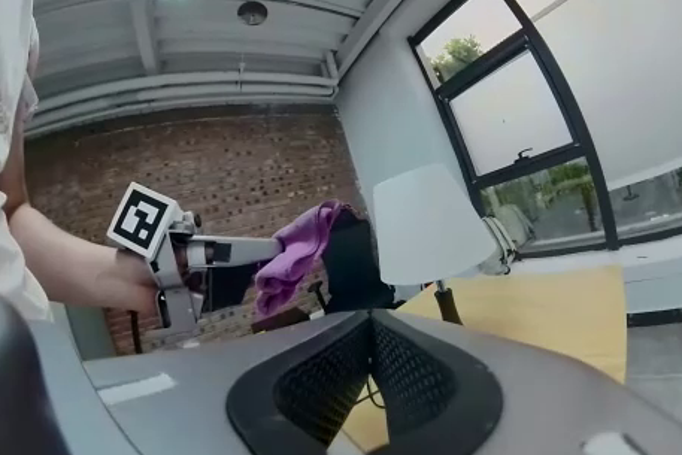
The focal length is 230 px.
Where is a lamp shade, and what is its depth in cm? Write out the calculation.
Location: (432, 236)
Endpoints: (408, 171), (444, 277)
Size in the image = √((444 - 408)² + (277 - 171)²) = 112 px
Actual size ≈ 16.9 cm
Distance = focal length × actual size / size in the image = 230 × 16.9 / 112 = 34.7 cm
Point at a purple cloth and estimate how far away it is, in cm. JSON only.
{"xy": [305, 236], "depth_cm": 26.0}
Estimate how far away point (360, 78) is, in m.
2.219
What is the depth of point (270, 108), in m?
2.211
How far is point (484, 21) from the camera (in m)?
1.385
